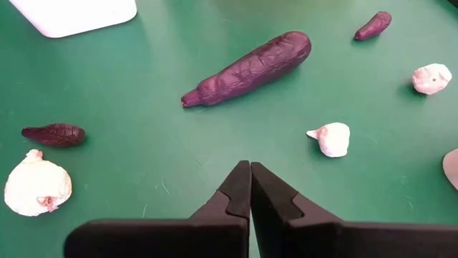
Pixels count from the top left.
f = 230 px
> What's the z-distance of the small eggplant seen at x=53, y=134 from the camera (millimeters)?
216 mm
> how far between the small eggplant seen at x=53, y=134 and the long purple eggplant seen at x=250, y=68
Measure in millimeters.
202 mm
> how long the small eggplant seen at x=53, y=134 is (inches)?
2.3 in
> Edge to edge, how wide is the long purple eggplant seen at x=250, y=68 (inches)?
1.4 in
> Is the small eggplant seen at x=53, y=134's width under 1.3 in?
yes
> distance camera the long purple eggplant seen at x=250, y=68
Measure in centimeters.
24.4 cm
